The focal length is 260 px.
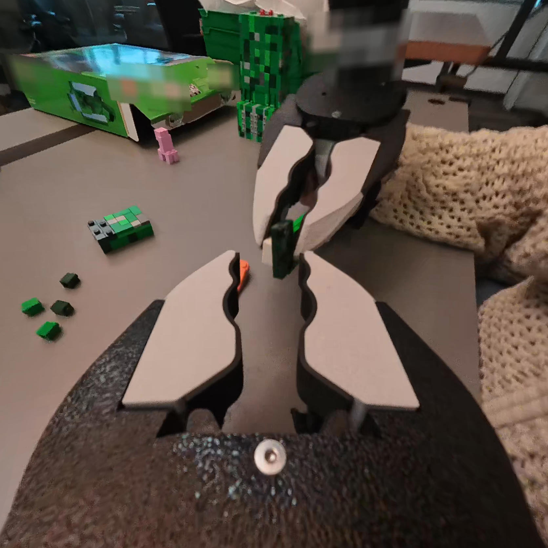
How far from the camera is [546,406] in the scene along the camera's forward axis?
0.132m

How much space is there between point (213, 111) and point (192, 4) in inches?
42.05

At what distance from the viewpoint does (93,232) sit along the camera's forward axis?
0.232 m

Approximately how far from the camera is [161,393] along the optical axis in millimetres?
63

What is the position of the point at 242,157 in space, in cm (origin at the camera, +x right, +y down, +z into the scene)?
(-4.8, -17.2, 38.5)

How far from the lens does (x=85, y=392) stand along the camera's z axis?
6.3 centimetres

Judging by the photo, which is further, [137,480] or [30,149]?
[30,149]

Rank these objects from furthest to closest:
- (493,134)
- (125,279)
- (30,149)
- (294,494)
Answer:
1. (30,149)
2. (493,134)
3. (125,279)
4. (294,494)

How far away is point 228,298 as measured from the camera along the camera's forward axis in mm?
96

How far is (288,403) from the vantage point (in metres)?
0.162

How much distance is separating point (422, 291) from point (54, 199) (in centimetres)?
39.4

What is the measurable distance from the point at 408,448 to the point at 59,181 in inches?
16.66

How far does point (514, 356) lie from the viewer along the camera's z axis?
0.168 meters

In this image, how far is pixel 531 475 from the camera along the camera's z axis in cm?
13.0

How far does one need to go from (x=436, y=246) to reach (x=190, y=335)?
27.0 centimetres

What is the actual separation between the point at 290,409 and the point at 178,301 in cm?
10.7

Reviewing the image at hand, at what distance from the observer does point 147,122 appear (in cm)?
41.0

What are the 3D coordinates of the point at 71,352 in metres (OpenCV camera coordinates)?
(-0.139, 0.053, 0.176)

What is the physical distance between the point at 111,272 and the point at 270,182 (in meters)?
0.160

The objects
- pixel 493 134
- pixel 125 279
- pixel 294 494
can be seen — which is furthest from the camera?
pixel 493 134

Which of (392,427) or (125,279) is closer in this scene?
(392,427)

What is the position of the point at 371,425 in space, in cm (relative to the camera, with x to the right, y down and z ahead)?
(2.2, 3.5, 6.2)

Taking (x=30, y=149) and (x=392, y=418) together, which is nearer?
(x=392, y=418)
